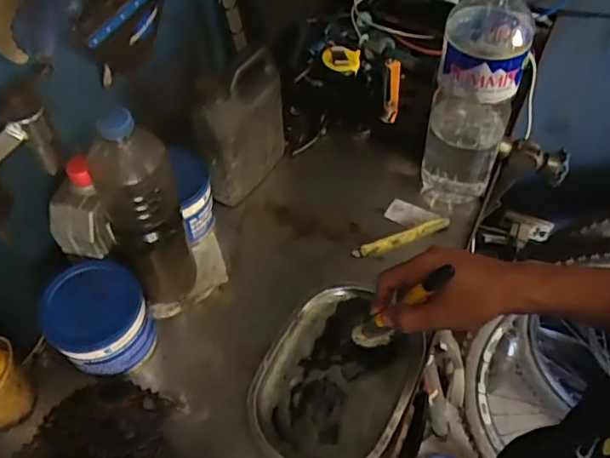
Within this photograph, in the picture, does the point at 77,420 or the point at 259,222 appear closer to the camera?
the point at 77,420

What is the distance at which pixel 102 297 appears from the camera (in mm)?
580

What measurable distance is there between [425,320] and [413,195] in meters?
0.292

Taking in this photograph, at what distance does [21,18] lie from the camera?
0.478 meters

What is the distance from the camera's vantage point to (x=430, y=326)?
1.659ft

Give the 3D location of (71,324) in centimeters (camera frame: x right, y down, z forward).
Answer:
(-23.7, 9.7, 55.4)

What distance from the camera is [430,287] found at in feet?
1.628

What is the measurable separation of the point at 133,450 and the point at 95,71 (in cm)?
40.4

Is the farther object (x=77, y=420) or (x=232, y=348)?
(x=232, y=348)

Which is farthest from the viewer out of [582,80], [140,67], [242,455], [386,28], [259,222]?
[582,80]

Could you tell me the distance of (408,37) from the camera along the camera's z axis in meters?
0.840

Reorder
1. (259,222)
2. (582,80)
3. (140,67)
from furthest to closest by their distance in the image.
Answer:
(582,80), (259,222), (140,67)

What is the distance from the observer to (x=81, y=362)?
0.571m

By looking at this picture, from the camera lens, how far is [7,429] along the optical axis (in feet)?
1.966

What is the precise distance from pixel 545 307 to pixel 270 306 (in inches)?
12.80

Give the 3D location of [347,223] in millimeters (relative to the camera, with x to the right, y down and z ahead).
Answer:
(57, -7, 735)

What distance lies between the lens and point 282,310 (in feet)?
2.219

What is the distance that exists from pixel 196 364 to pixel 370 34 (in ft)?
1.821

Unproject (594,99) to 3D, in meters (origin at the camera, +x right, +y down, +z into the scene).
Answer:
(0.541, -0.243, 1.027)

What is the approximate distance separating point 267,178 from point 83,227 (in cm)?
27.9

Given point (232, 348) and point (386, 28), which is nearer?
point (232, 348)

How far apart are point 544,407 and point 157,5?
118.1 cm

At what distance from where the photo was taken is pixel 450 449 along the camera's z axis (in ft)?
4.355
